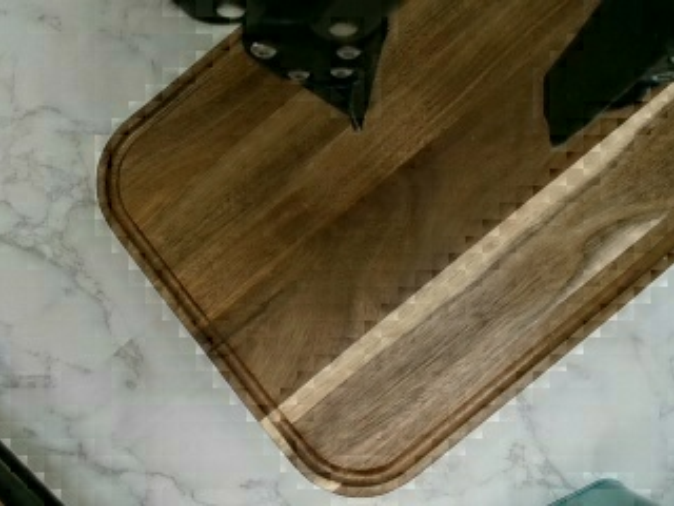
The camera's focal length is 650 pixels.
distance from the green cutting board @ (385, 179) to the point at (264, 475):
no green cutting board visible
the cutting board @ (403, 275) distance to camera:
432 millimeters
